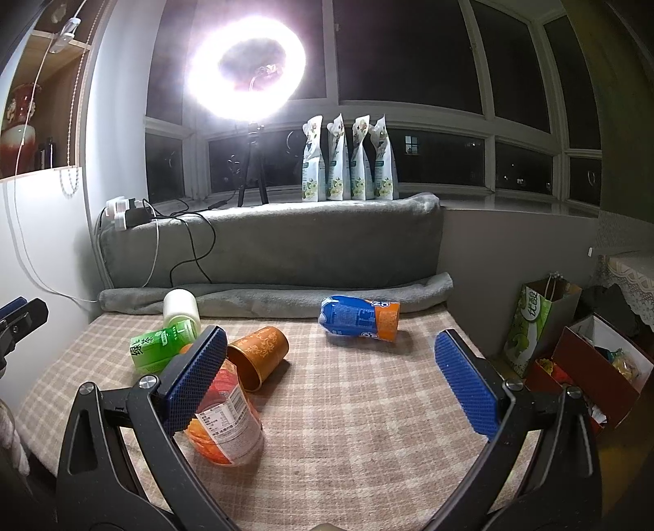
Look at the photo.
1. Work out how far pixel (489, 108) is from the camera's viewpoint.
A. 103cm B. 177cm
A
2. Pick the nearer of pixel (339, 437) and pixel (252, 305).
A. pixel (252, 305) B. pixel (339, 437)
B
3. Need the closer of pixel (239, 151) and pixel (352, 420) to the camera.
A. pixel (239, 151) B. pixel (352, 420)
B
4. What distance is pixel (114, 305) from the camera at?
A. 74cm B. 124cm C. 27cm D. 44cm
D
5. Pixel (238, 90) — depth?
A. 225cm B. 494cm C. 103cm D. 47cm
D
